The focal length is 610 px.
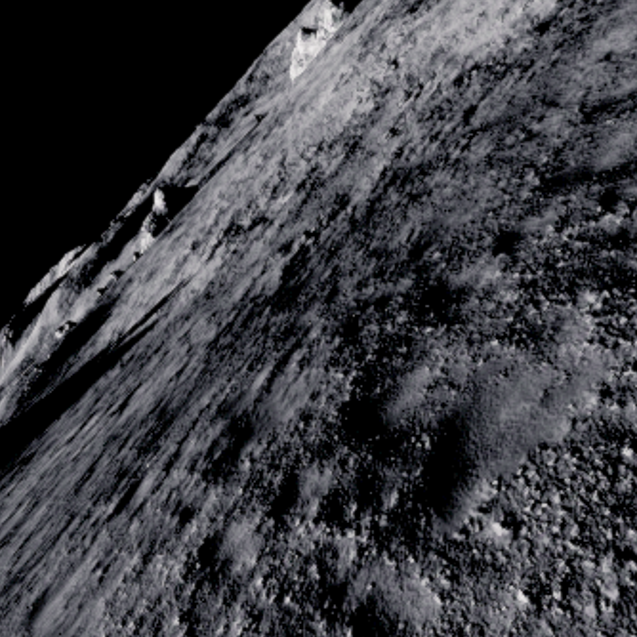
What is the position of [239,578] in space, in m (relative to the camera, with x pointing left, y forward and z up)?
(0.73, 5.31, -2.38)

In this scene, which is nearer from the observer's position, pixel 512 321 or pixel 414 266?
pixel 512 321

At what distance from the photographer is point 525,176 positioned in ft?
31.2

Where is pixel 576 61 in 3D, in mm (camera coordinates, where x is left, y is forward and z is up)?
(-4759, 12915, 4753)

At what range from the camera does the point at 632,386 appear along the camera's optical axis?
14.0 ft

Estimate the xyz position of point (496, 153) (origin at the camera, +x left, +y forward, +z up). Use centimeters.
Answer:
(-306, 1173, 285)

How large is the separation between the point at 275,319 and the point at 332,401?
581 cm

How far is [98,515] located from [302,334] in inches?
186

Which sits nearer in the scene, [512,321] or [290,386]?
[512,321]

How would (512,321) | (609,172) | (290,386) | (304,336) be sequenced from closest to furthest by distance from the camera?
1. (512,321)
2. (609,172)
3. (290,386)
4. (304,336)

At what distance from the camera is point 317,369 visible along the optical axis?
8.63 meters

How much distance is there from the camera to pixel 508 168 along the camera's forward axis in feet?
34.3

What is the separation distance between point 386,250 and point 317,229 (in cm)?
742

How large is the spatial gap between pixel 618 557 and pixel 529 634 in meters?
0.60

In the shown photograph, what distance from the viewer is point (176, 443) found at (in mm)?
10297

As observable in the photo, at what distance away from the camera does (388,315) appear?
28.0ft

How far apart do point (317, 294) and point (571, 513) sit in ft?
29.1

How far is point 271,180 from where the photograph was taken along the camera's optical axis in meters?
39.7

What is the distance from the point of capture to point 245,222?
35455 millimetres

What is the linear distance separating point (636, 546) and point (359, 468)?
8.89 ft

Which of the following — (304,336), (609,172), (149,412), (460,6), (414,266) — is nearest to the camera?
(609,172)

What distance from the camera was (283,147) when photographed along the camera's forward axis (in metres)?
47.9

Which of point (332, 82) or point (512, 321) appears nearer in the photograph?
point (512, 321)
